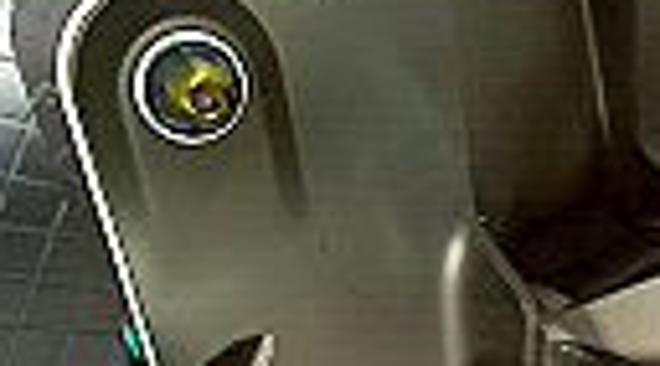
Input: Pick the farther one: the surface at (306, 74) or the surface at (652, 90).
Output: surface at (652, 90)
Input: Tell me the distance between the surface at (306, 74) and the surface at (652, 90). (Unit: cm) No need to be exact.
Output: 35
Input: Estimate the camera's range to the surface at (482, 2). (Unit: cm) No need to be exact.
Output: 36
Input: Can you tell how far the surface at (301, 85) is from the camera? (Unit: cm) No need to be exact.
Output: 26
Input: How far does the surface at (38, 301) lie from the point of view of this shot? (Unit: cm) No need to be exact.
Output: 51
